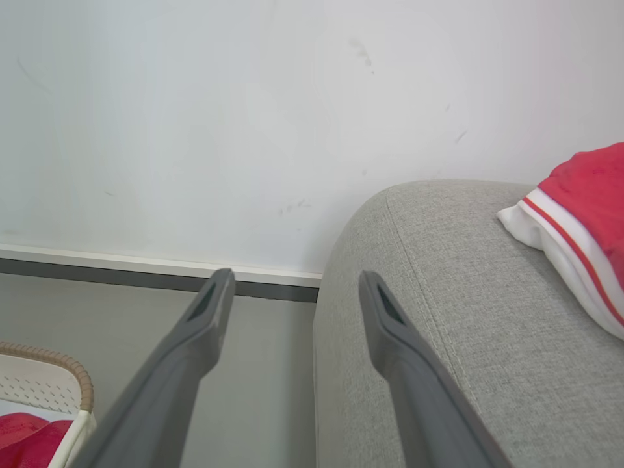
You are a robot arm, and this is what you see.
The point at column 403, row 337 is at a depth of 7.8 centimeters.
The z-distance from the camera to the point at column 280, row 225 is 53.2 centimeters.
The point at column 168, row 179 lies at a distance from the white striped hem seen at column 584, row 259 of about 49.0 centimeters.
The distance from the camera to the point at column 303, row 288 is 60.8 centimeters.
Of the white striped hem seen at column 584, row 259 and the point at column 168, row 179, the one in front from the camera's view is the white striped hem seen at column 584, row 259.
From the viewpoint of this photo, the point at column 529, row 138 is 46.0 centimeters away.
